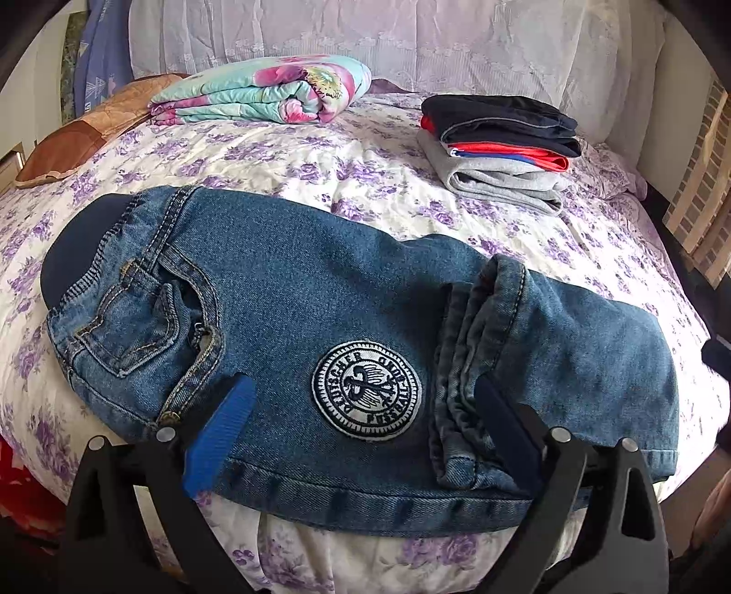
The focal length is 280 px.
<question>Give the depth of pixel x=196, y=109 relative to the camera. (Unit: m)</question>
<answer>0.394 metres.</answer>
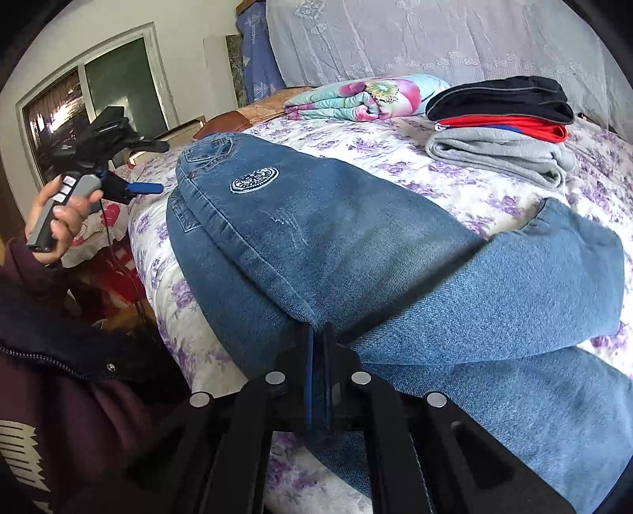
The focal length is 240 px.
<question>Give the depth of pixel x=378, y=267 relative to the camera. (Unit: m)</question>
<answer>0.128 metres.</answer>
